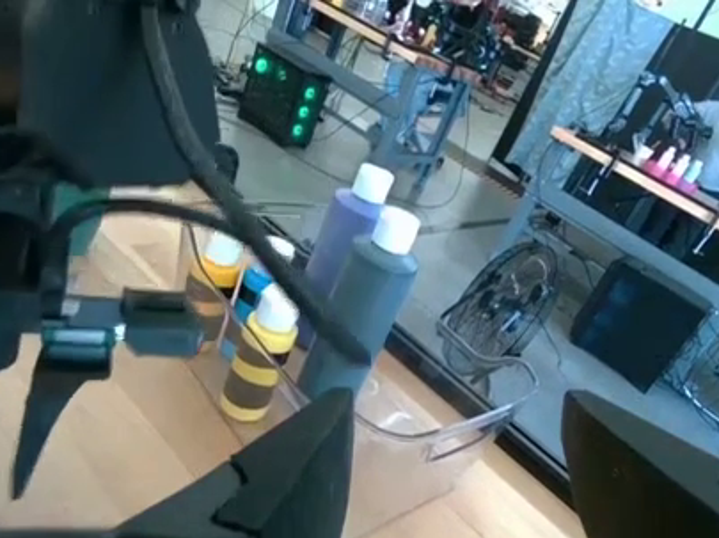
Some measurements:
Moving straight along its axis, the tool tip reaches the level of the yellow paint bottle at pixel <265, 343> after 25 centimetres.
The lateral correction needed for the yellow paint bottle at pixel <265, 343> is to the left.
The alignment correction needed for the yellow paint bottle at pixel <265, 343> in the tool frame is 11 centimetres to the left and 9 centimetres down.
